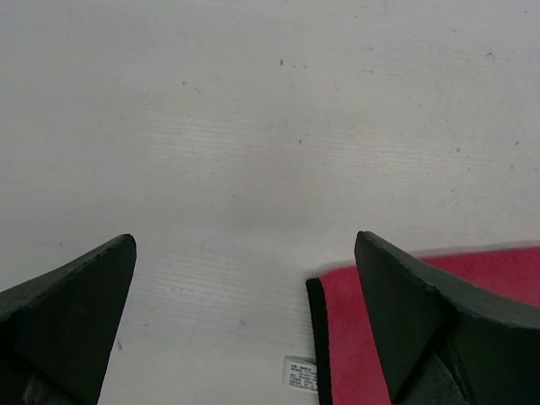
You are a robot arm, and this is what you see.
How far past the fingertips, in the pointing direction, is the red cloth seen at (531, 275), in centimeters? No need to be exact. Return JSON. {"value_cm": 4}
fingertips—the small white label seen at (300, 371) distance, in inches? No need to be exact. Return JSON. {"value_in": 7}
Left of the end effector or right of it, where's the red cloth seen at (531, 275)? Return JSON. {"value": "right"}
